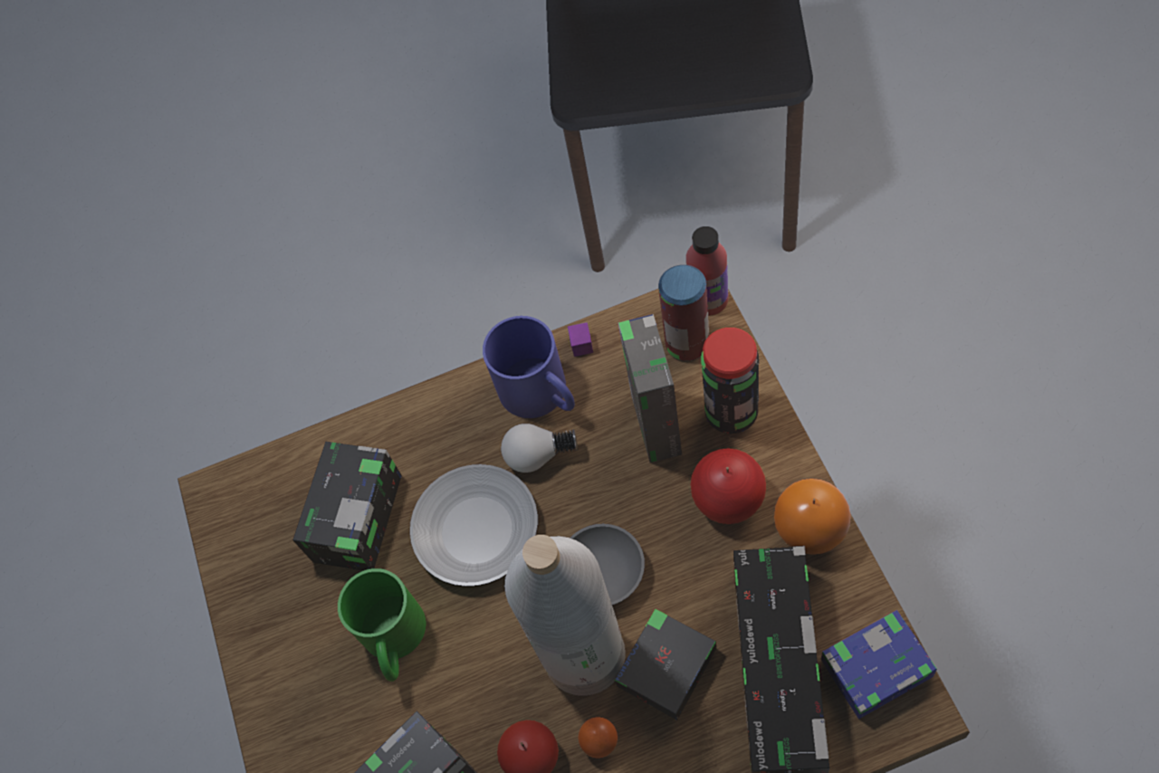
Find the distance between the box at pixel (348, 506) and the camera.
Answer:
About 1.33 m.
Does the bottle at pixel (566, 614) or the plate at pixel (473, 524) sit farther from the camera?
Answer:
The plate.
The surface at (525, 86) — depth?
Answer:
About 2.68 m.
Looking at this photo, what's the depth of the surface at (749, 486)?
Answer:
About 1.29 m.
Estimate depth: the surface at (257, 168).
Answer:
About 2.67 m.
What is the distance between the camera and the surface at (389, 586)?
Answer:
About 1.32 m.
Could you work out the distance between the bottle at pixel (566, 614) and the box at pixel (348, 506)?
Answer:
About 0.37 m.
